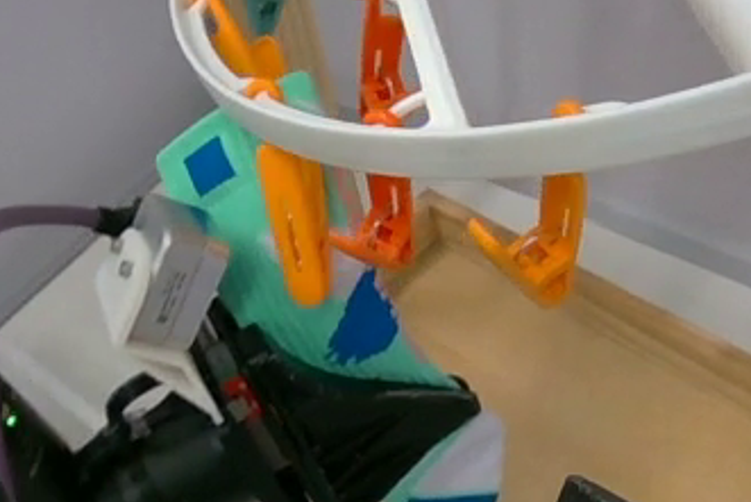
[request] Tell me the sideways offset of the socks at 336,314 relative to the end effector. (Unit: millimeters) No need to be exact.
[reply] right 18 mm
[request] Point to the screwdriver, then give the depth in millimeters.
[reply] no screwdriver visible
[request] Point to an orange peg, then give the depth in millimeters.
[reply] 293,228, 299 mm
